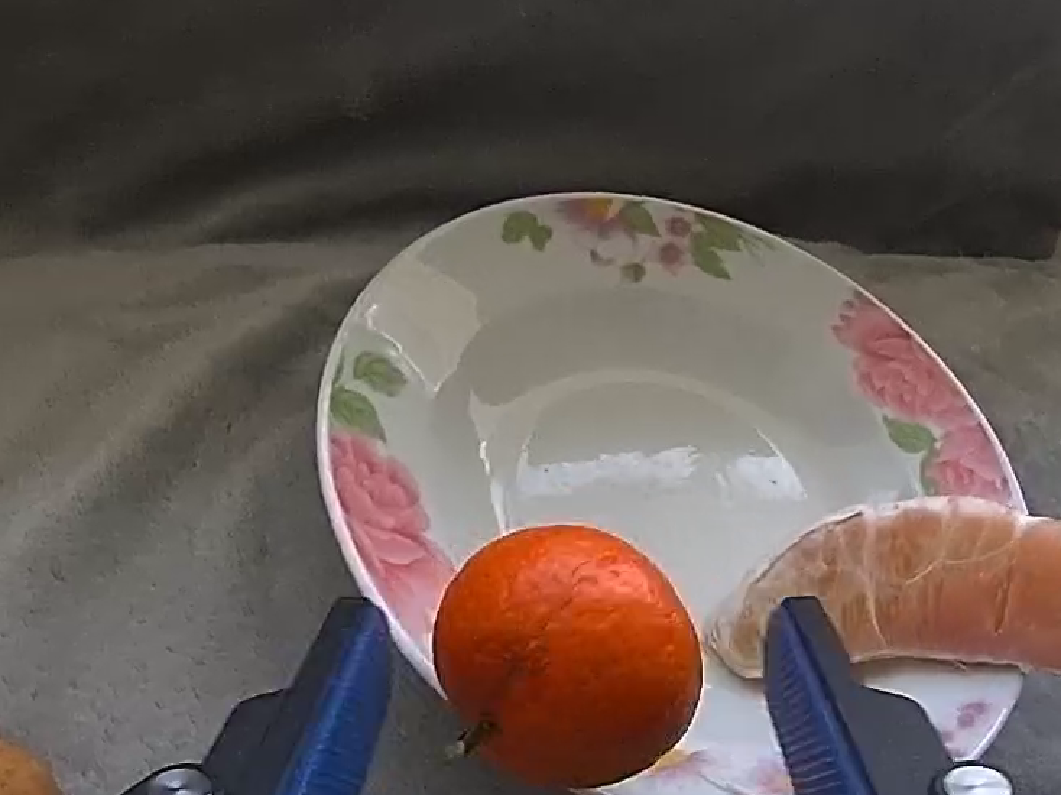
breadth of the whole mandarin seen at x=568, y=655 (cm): 3.5
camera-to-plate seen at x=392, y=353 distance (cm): 19.8
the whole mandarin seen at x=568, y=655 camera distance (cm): 10.8
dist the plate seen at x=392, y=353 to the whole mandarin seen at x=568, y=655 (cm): 10.7
